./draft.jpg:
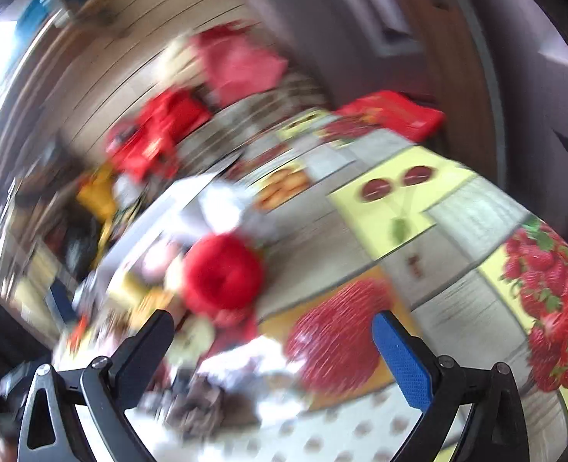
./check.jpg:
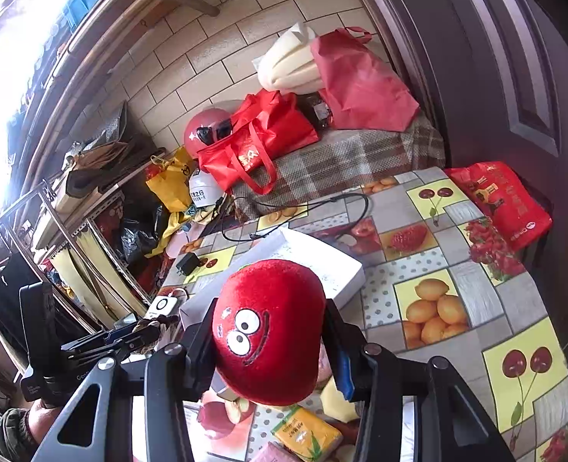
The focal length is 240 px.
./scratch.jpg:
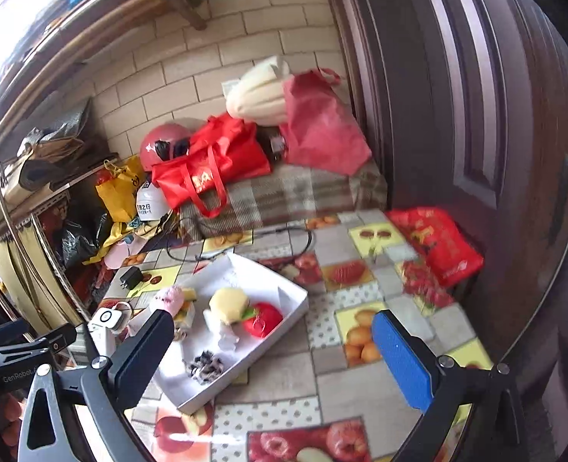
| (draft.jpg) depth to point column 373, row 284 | 6.0 in |
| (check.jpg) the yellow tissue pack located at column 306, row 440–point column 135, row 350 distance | 8.3 in |
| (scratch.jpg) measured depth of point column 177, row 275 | 23.3 in |
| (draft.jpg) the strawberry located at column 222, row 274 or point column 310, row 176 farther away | point column 310, row 176 |
